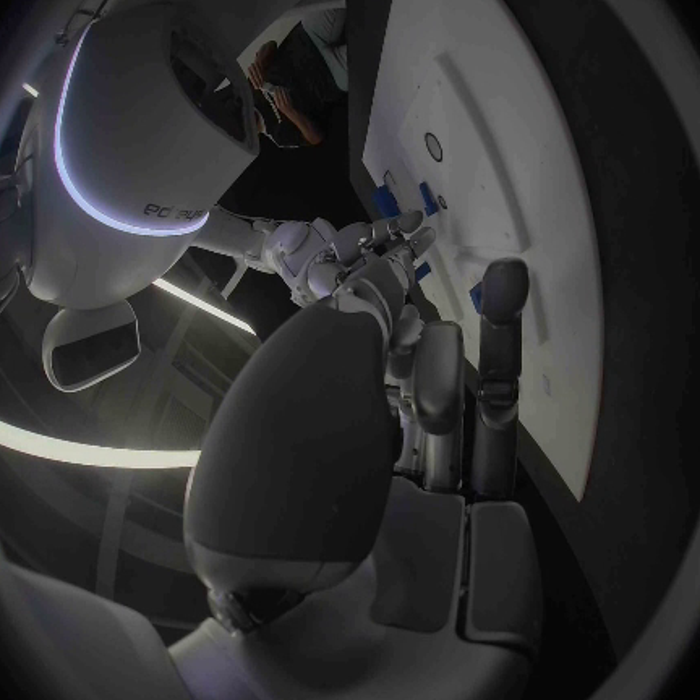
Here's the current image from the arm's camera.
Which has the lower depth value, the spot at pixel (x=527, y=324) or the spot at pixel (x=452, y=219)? the spot at pixel (x=527, y=324)
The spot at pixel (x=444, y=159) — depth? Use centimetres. 12.6 cm
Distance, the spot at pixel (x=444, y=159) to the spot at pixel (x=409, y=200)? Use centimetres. 12.0 cm
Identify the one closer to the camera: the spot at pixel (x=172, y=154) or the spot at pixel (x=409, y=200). the spot at pixel (x=172, y=154)
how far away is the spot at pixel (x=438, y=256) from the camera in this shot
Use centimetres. 26.9 cm
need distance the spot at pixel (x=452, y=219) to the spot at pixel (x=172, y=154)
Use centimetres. 25.1 cm
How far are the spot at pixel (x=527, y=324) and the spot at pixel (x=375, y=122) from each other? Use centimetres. 23.1 cm
